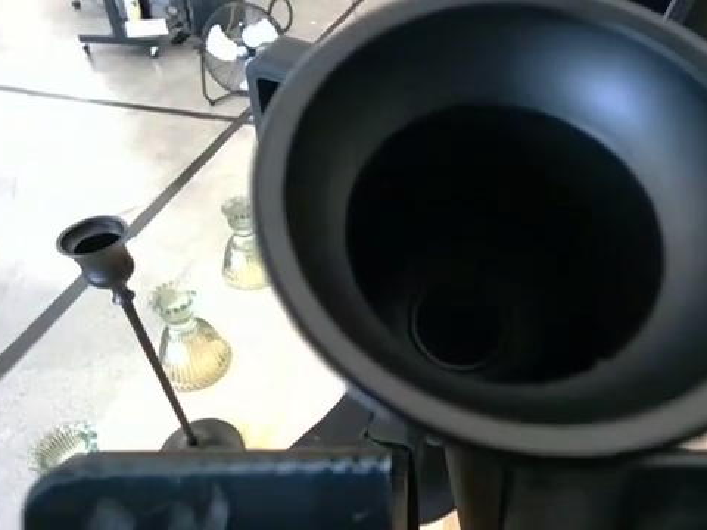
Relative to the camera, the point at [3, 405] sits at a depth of 1.6 meters.
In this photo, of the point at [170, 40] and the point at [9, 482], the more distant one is the point at [170, 40].
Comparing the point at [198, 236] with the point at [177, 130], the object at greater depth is the point at [177, 130].
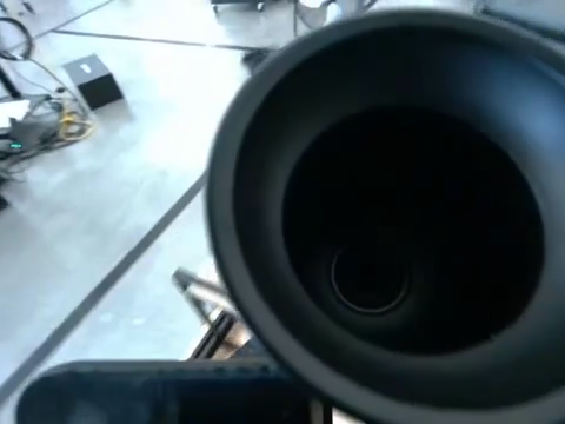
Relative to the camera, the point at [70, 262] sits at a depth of 2.0 meters.
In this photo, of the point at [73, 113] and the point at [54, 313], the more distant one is the point at [73, 113].
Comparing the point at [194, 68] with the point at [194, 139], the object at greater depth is the point at [194, 68].
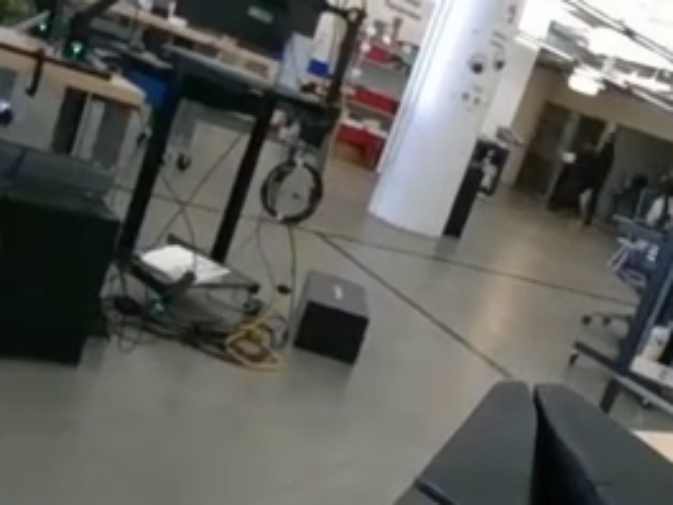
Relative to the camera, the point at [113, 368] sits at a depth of 2.8 meters.
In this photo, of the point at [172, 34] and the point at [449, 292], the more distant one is the point at [449, 292].
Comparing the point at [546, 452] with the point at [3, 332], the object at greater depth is the point at [3, 332].
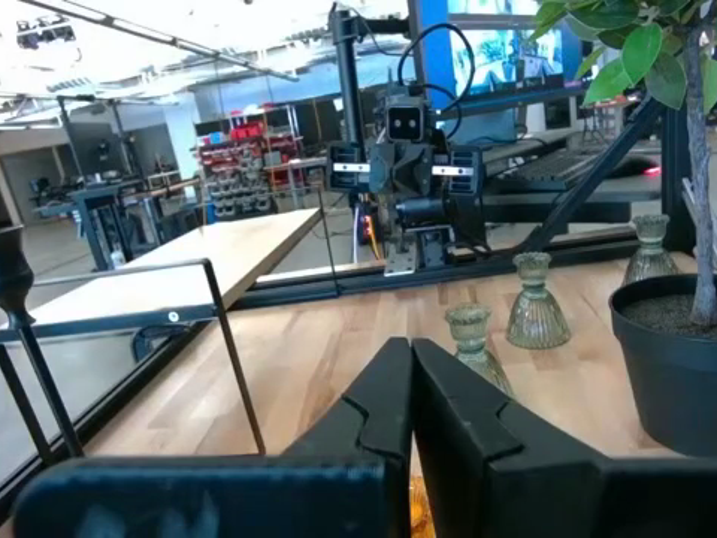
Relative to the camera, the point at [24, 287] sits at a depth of 0.2 meters.
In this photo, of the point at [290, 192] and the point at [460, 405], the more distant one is the point at [290, 192].
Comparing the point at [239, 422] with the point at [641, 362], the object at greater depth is the point at [239, 422].
